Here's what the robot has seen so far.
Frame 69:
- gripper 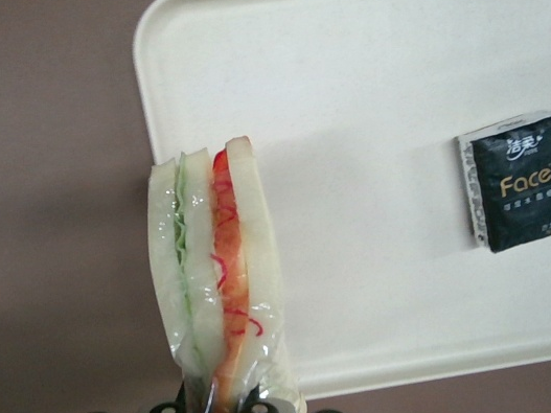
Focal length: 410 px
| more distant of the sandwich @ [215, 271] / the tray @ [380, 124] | The tray |
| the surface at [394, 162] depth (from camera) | 26.0 cm |
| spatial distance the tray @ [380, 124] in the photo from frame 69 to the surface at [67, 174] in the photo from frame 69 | 19.6 cm |
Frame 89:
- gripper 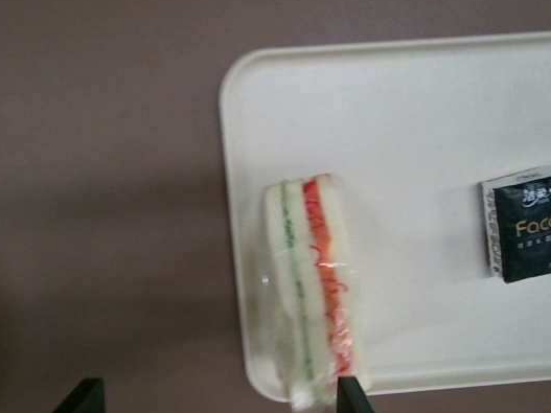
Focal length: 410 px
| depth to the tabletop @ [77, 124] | 28.7 cm |
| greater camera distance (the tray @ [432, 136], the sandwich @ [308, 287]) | The tray |
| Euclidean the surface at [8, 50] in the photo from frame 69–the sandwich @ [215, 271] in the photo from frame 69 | 20.7 cm |
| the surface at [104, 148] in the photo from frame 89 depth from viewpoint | 29.0 cm |
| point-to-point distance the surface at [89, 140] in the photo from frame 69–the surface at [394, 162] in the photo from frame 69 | 19.0 cm |
